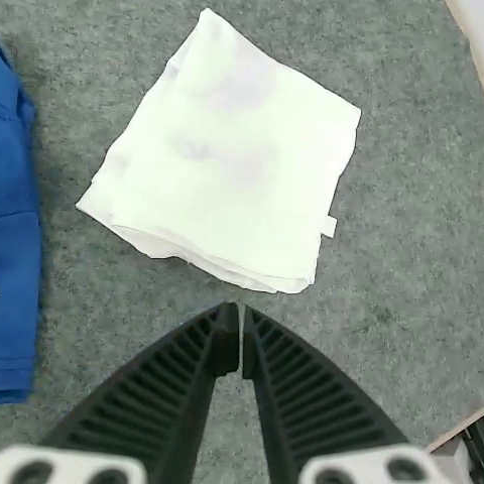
width (the folded white shirt): 0.159 m
